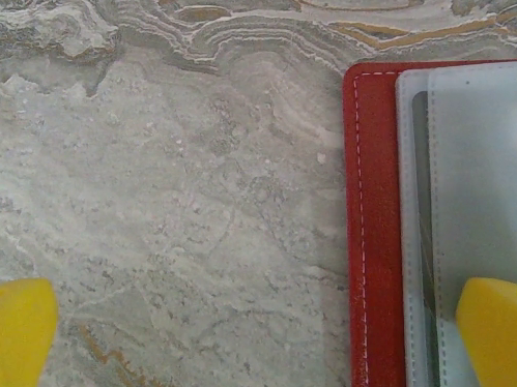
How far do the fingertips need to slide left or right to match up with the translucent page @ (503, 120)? Right by 63 mm.
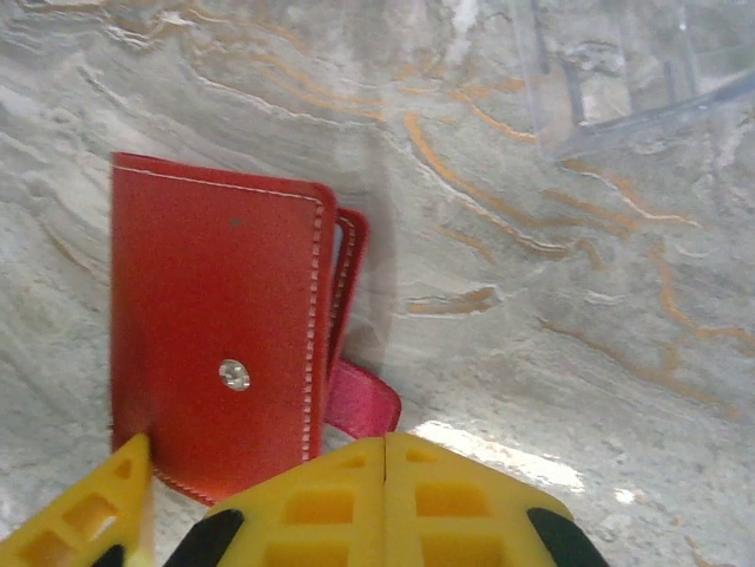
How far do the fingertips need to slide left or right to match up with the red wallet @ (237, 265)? Left by 34 mm.
